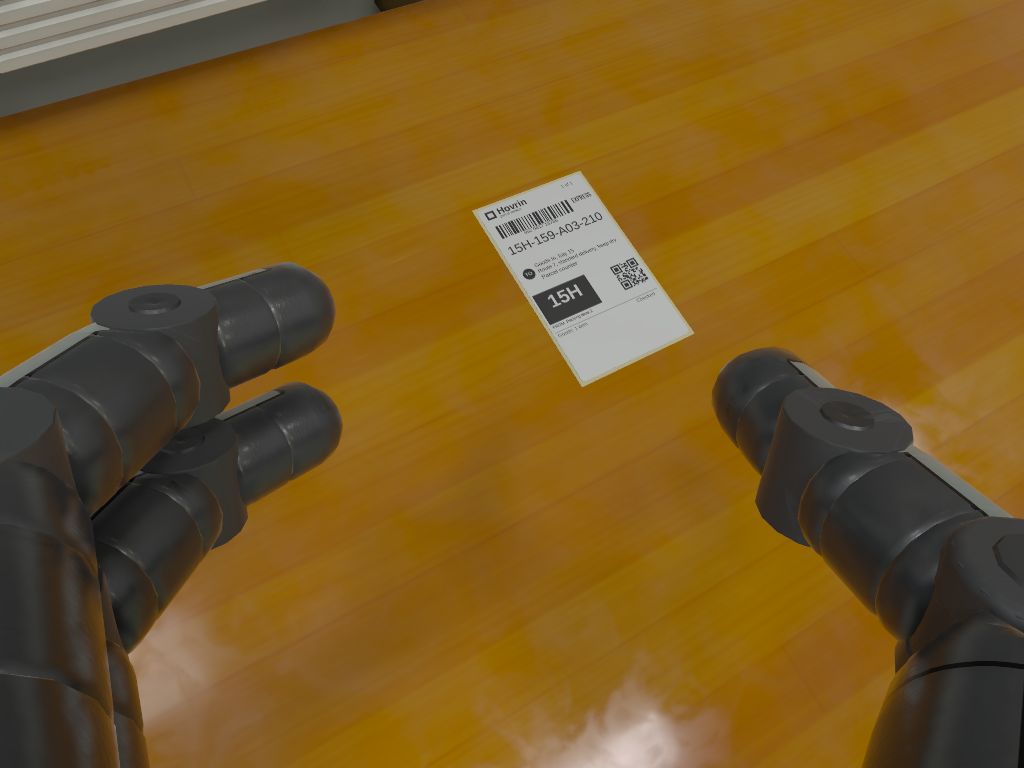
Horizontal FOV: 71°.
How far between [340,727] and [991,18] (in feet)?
2.311

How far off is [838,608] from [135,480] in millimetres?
361

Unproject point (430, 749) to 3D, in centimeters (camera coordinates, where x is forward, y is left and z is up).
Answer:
(32.0, 3.7, -16.4)

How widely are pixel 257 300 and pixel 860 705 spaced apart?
1.185 ft

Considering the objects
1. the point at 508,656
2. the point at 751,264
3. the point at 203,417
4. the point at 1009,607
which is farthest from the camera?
the point at 751,264

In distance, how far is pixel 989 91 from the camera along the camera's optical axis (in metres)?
0.546

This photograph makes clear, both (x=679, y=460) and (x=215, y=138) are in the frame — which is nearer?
(x=679, y=460)

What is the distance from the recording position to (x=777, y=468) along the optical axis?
10.8 cm

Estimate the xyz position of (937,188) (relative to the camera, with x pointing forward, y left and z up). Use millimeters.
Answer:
(497, -297, 137)

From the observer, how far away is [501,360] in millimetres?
404

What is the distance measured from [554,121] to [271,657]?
36.9cm

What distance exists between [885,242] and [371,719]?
0.424 meters

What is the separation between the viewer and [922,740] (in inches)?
2.40

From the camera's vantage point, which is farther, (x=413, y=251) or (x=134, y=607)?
(x=413, y=251)

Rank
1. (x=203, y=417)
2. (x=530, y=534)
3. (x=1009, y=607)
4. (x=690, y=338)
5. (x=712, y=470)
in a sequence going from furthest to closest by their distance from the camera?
(x=690, y=338)
(x=712, y=470)
(x=530, y=534)
(x=203, y=417)
(x=1009, y=607)

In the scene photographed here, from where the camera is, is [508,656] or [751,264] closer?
[508,656]

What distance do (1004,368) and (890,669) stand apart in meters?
0.209

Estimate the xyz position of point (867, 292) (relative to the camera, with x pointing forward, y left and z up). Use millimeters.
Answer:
(453, -226, 58)

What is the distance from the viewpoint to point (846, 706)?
0.347 meters

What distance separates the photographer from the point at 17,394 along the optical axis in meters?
0.076

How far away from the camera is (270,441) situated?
0.118m

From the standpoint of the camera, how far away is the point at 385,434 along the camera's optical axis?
378mm

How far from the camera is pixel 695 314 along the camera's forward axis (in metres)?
0.432
